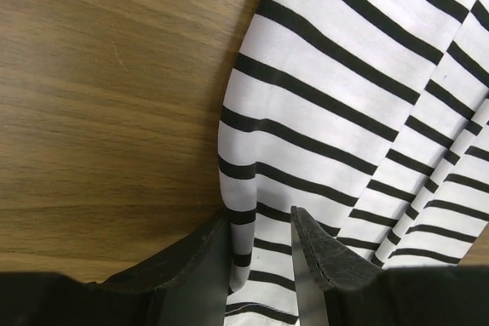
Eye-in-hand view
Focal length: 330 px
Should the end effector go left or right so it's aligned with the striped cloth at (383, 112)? right
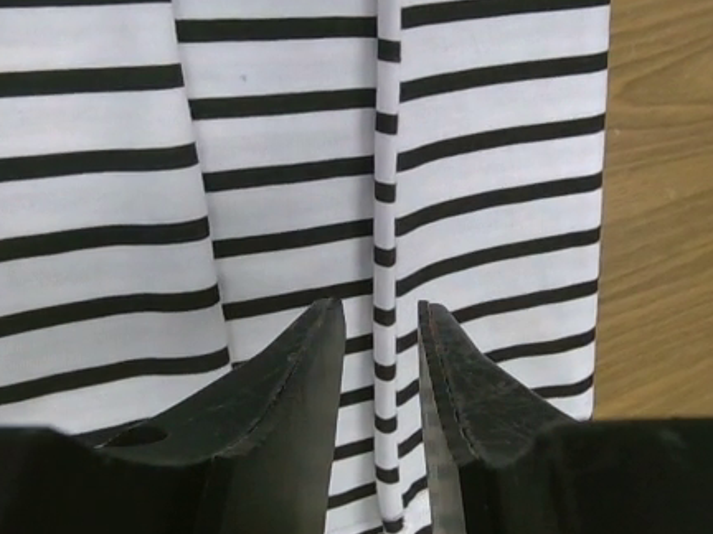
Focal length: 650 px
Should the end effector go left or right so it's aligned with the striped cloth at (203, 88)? left
